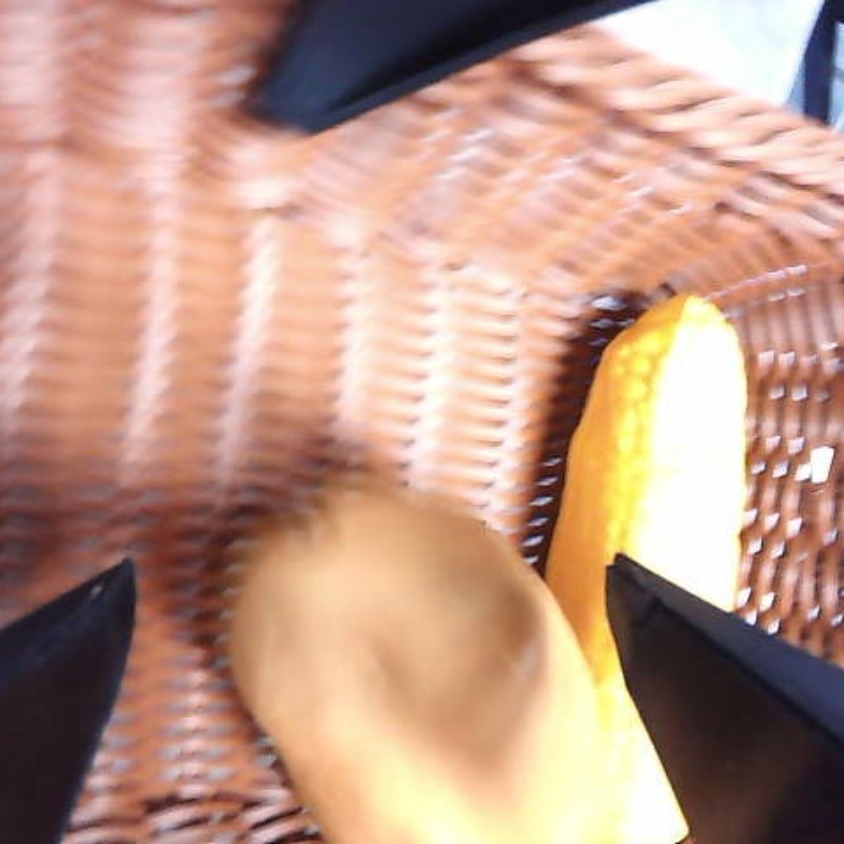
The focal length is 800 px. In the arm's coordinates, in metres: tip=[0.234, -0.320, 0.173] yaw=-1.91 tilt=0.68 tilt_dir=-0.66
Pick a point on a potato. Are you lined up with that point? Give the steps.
Potato: at (414, 686)
Spot straight below the gripper: (348, 593)
Gap right in the image ≈ 0.010 m
Gap up in the image ≈ -0.017 m
Image right, in the arm's axes = (cos(yaw), sin(yaw)) = (cos(-1.91), sin(-1.91)) = (-0.333, -0.943)
Image up, in the arm's axes = (-sin(yaw), cos(yaw)) = (0.943, -0.333)
Move = gap right × image right + gap up × image up = 0.010 × (-0.333, -0.943) + (-0.017) × (0.943, -0.333) = (-0.019, -0.004) m
Target = tip + move = (0.234, -0.320) + (-0.019, -0.004) = (0.215, -0.324) m
Length of the move = √((-0.019)² + (-0.004)²) = 0.019 m
Lined up (within 0.02 m)? 0.019 < 0.02, so yes
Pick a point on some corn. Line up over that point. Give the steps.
Corn: at (660, 510)
Spot straight below the gripper: (348, 593)
Gap right in the image ≈ 0.079 m
Gap up in the image ≈ 0.022 m
Image right, in the arm's axes = (cos(yaw), sin(yaw)) = (cos(-1.91), sin(-1.91)) = (-0.333, -0.943)
Image up, in the arm's axes = (-sin(yaw), cos(yaw)) = (0.943, -0.333)
Move = gap right × image right + gap up × image up = 0.079 × (-0.333, -0.943) + 0.022 × (0.943, -0.333) = (-0.006, -0.082) m
Target = tip + move = (0.234, -0.320) + (-0.006, -0.082) = (0.228, -0.402) m
Length of the move = √((-0.006)² + (-0.082)²) = 0.082 m
Lined up before moving (within 0.02 m)? 0.082 ≥ 0.02, so no
